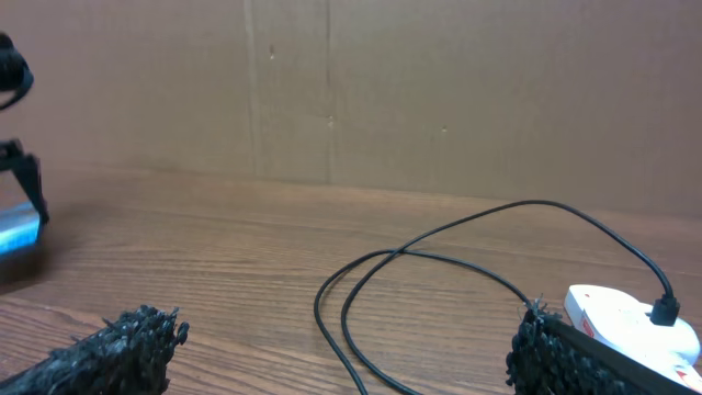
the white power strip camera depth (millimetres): 288
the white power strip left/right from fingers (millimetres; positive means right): 212
